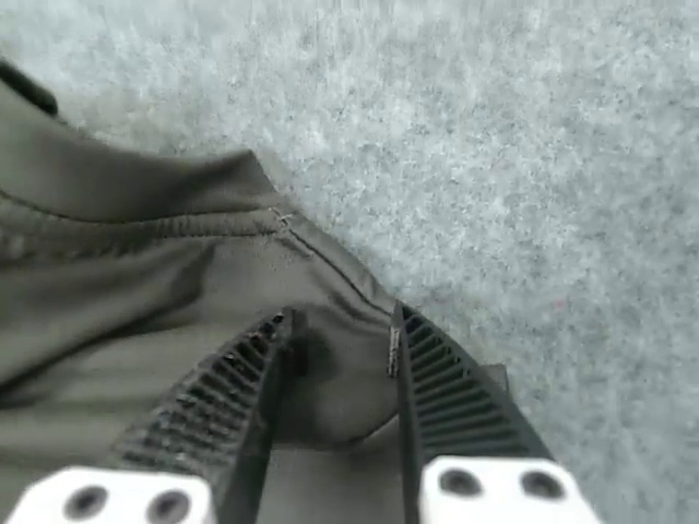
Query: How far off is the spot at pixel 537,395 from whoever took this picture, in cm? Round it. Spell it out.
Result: Fourteen centimetres
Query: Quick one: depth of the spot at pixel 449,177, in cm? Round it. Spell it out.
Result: Fifteen centimetres
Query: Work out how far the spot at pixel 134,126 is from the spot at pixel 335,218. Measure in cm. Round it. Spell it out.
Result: Seven centimetres
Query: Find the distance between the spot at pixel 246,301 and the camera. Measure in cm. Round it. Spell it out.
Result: Fourteen centimetres
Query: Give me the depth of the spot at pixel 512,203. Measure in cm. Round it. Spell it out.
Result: Fifteen centimetres
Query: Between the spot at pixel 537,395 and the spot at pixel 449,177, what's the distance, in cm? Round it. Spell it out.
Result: Seven centimetres
